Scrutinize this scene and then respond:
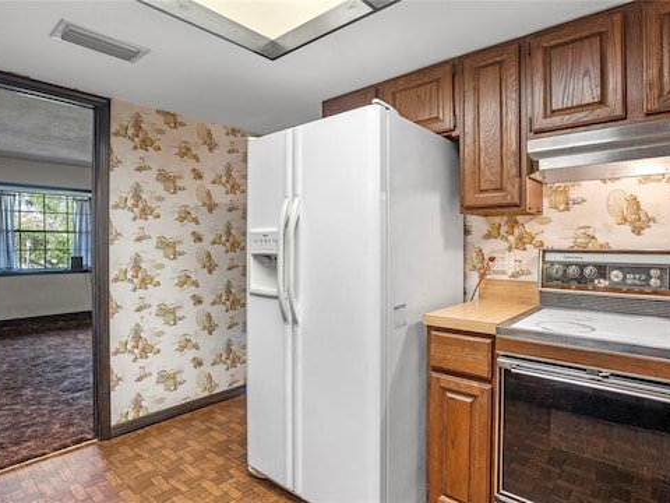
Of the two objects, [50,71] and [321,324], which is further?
[50,71]

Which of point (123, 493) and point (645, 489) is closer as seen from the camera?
point (645, 489)

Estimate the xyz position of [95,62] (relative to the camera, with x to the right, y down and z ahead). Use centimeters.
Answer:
(-120, -95, 209)

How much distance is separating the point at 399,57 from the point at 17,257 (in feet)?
21.0

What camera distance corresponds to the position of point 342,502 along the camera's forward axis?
68.9 inches

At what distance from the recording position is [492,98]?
189 cm

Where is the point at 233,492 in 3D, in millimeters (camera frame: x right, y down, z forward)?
(-501, 1195, 2064)

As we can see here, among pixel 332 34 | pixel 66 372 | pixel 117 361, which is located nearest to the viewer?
pixel 332 34

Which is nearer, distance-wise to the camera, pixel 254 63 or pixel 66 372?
pixel 254 63

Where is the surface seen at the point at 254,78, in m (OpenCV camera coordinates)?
(-0.44, -0.95, 2.28)

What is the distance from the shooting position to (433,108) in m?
2.08

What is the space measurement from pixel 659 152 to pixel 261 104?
214cm

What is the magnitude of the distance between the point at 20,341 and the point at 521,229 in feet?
19.0

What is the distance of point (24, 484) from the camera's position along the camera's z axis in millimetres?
2166

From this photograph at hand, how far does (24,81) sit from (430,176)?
7.35ft

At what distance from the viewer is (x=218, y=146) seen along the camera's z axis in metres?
3.24

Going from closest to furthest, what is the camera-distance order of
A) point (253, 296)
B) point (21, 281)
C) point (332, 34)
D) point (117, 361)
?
point (332, 34), point (253, 296), point (117, 361), point (21, 281)

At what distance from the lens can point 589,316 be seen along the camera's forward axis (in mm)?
1708

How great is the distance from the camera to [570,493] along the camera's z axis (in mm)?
1441

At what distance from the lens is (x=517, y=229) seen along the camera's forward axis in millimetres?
2128

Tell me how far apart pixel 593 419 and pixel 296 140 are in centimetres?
160

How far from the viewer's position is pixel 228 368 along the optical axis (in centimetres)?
332

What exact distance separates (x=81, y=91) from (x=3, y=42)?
581 mm
